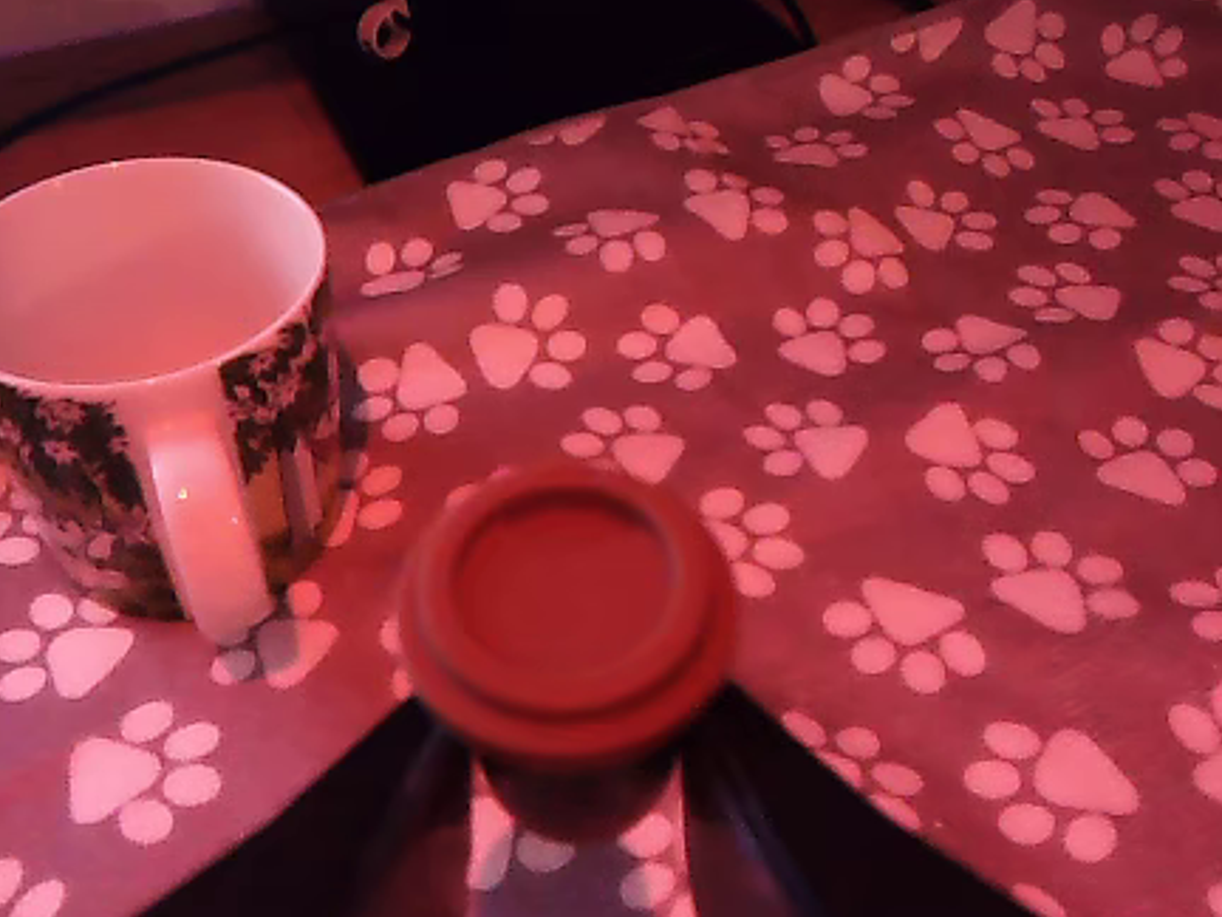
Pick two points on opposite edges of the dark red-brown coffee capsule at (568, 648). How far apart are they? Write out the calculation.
Actual size ≈ 2.8 cm
Endpoints: (568, 465), (568, 771)
Size in pixels = 771 - 465 = 306 px
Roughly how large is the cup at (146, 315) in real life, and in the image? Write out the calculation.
Actual size ≈ 10.6 cm
Endpoints: (68, 173), (290, 578)
Size in pixels = √((290 - 68)² + (578 - 173)²) = 462 px
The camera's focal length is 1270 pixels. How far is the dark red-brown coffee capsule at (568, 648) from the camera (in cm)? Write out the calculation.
Depth = focal length × actual size / size in pixels = 1270 × 2.8 / 306 = 11.6 cm
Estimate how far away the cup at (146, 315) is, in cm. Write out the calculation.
Depth = focal length × actual size / size in pixels = 1270 × 10.6 / 462 = 29.1 cm
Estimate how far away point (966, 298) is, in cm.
37.8
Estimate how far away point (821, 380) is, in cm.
35.4
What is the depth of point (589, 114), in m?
0.422
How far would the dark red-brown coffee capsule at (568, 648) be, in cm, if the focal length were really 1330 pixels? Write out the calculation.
Depth = focal length × actual size / size in pixels = 1330 × 2.8 / 306 = 12.2 cm
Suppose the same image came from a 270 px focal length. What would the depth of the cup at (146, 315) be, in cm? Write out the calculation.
Depth = focal length × actual size / size in pixels = 270 × 10.6 / 462 = 6.2 cm
